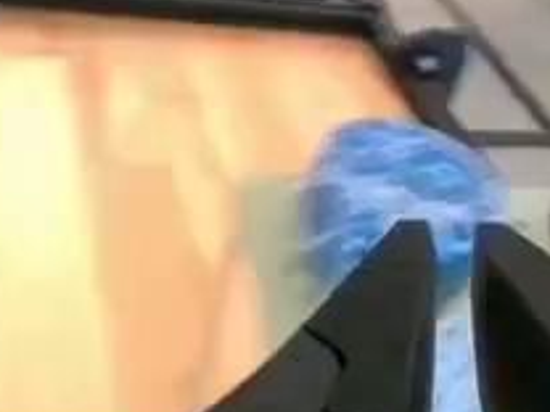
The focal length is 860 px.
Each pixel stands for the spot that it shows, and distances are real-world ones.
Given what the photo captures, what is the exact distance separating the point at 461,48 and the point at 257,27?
0.532ft

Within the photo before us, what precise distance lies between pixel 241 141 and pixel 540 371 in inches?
18.96

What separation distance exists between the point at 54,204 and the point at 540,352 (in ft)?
1.381

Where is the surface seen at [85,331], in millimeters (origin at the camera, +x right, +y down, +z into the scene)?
(-85, 57, 418)

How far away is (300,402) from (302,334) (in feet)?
0.042

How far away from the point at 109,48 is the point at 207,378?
0.904 ft

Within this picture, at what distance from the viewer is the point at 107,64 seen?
0.582 metres

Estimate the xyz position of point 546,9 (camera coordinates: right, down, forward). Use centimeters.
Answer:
(99.6, -72.1, 301.4)

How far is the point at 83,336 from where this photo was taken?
0.415 m

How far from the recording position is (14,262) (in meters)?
0.439

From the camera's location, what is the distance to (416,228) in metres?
0.102

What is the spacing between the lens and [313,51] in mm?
661

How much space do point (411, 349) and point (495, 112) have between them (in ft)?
7.832

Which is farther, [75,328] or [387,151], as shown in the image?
[75,328]

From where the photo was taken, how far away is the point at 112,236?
0.467m

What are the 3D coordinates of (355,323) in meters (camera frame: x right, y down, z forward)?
(0.007, 0.010, 0.077)

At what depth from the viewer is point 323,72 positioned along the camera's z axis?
2.113 feet

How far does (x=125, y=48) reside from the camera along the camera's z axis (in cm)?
60.1

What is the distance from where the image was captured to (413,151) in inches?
10.74
